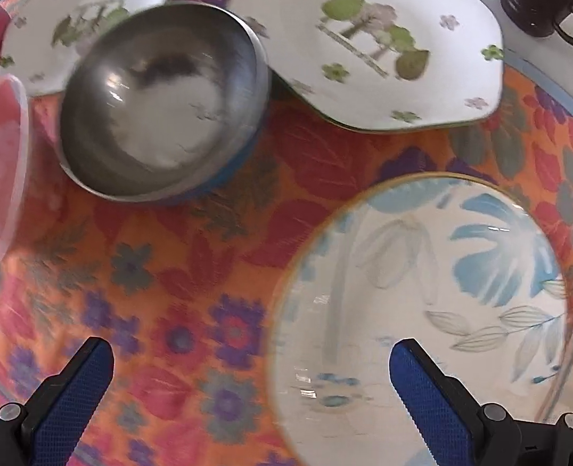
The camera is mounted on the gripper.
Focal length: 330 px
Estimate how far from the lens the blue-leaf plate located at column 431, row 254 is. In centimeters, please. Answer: About 17.3 centimetres.
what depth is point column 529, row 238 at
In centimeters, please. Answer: Estimated at 16.1 centimetres.
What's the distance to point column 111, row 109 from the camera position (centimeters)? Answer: Somewhere near 16.4 centimetres.
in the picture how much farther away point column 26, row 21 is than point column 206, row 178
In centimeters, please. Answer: About 5.9 centimetres.
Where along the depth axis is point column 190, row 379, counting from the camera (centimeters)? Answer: That's 18.2 centimetres.
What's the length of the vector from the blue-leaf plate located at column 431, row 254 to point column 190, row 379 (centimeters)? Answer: Best guess: 16.0 centimetres.
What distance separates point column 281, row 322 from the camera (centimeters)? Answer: Somewhere near 15.9 centimetres.
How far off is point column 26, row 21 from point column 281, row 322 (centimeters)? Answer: I'd say 36.0 centimetres.
